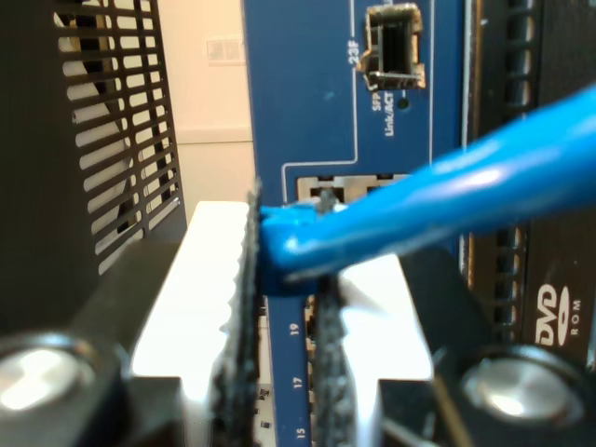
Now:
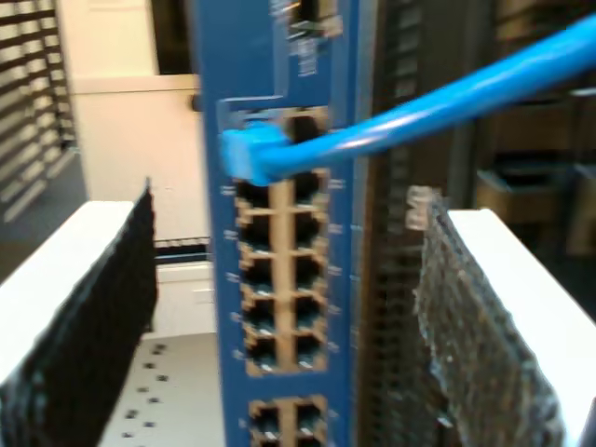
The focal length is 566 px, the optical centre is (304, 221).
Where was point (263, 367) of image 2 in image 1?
out of view
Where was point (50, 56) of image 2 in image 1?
[157, 108]
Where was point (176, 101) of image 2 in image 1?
hidden
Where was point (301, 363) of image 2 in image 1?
out of view
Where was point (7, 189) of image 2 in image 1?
[102, 241]
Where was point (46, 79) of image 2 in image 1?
[150, 130]
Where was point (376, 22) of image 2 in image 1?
[490, 68]
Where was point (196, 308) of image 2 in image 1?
hidden
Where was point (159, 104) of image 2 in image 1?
hidden
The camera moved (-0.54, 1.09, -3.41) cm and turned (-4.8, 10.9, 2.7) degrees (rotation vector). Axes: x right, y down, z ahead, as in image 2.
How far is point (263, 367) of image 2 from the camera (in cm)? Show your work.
In image 1: out of view, so can't triangulate
Depth by eye ≈ 18.9 cm
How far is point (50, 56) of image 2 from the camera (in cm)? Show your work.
In image 1: (157, 108)
Lens distortion: small
Corrected for the turn = (157, 108) rotated by (4.8, -10.9, -2.7) degrees = (23, 58)
Parallax in x = 23 − 50 = -27 px
Pixels from centre = 23 − 304 = -281 px
Depth = (focal length × move right − pixels from centre × move ahead) / parallax = (566 × (-0.54) − (-281) × (-3.41)) / (-27) = (-305.64 − 958.21) / (-27) = -1263.85 / (-27) = 46.8 cm
